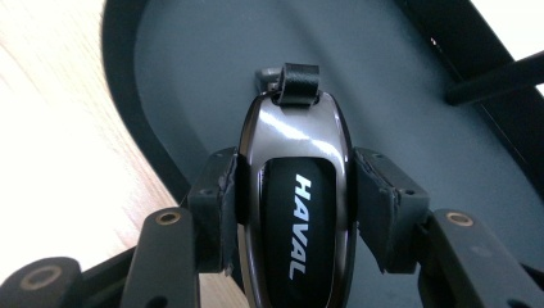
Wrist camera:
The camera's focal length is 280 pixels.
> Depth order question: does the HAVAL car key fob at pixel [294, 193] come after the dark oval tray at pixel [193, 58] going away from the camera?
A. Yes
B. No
B. No
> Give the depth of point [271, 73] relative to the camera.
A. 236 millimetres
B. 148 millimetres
B. 148 millimetres
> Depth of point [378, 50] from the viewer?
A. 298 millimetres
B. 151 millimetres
B. 151 millimetres
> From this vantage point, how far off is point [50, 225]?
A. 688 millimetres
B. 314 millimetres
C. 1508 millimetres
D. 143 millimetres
D. 143 millimetres
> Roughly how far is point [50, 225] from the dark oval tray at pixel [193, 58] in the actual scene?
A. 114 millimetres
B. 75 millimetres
A. 114 millimetres
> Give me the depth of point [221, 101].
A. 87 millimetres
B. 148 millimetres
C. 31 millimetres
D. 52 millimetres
B. 148 millimetres
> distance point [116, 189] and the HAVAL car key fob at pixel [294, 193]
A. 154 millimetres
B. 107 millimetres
B. 107 millimetres
